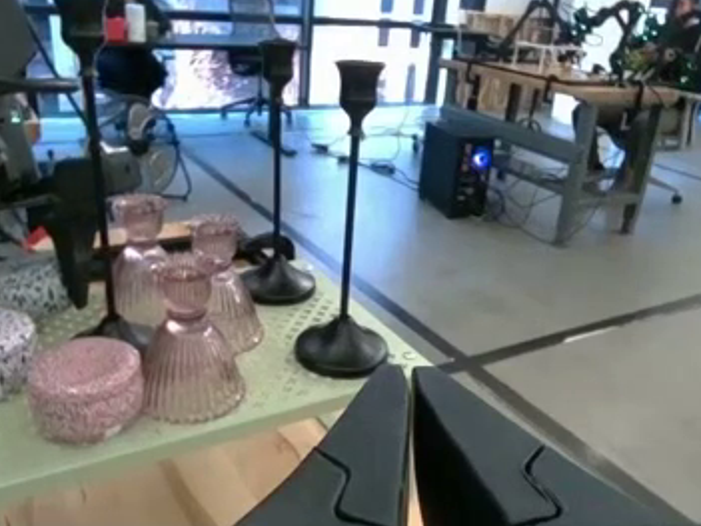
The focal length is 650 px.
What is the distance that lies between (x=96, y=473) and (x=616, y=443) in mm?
1927

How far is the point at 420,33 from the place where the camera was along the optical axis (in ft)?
15.86

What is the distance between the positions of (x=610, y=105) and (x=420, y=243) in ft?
4.04

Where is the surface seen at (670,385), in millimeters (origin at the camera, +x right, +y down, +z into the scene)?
(1149, 438, 2287)

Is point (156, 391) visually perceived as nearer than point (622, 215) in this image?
Yes

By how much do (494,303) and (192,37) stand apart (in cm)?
338.9

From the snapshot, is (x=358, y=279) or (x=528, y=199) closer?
(x=358, y=279)

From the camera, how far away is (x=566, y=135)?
141.41 inches

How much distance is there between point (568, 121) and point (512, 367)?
184.6 centimetres

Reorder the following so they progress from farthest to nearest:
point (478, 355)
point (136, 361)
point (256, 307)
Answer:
point (478, 355) → point (256, 307) → point (136, 361)

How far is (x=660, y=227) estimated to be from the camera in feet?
12.60

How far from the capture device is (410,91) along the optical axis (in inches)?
208.58

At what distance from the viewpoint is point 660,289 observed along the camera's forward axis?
3.06 metres

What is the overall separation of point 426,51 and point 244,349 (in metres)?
5.02

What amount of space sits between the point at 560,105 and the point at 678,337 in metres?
1.56

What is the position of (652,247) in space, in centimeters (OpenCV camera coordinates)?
(166.7, -8.6, 355.6)

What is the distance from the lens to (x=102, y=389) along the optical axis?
13.92 inches

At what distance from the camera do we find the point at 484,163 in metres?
3.70

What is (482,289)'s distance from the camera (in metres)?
2.94

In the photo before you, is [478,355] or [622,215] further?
[622,215]

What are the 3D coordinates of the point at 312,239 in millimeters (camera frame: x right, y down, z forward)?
(-194, -120, 3351)

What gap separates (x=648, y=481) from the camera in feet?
5.92

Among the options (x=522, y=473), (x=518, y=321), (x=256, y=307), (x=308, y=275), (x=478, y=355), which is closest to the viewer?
(x=522, y=473)
